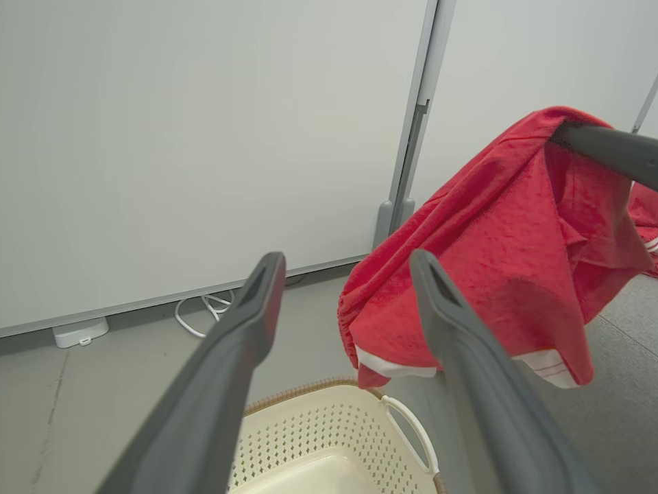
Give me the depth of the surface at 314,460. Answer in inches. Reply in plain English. The camera sees the surface at 314,460 at a depth of 21.2 in.
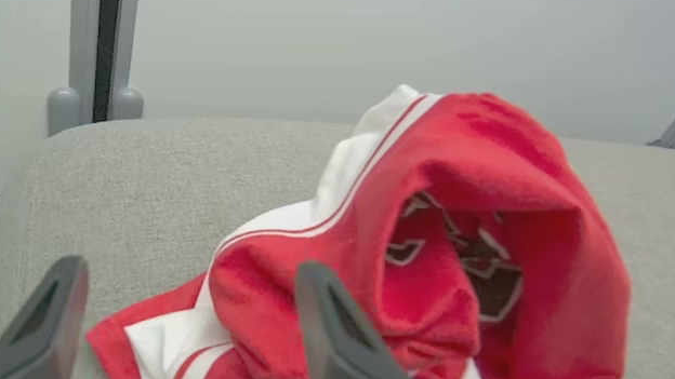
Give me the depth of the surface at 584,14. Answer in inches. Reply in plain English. The camera sees the surface at 584,14 at a depth of 36.6 in.
